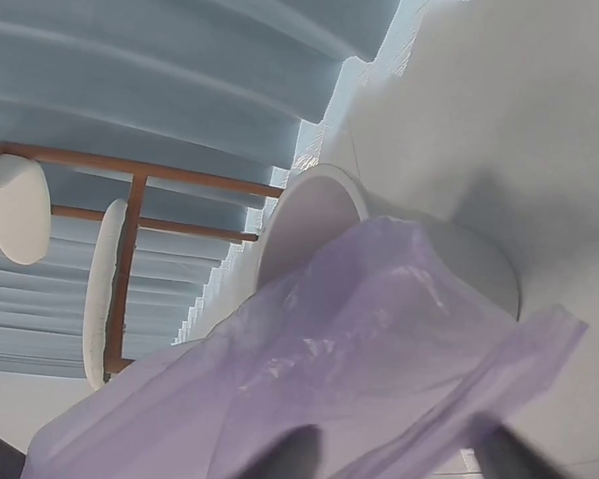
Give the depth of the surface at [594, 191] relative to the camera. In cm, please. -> about 26.5 centimeters
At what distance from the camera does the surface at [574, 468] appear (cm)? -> about 22.9 centimeters
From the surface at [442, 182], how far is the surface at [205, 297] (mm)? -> about 1417 millimeters
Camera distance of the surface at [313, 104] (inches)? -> about 29.6 inches
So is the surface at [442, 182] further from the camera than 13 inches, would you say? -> yes
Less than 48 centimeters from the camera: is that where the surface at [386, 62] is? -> no
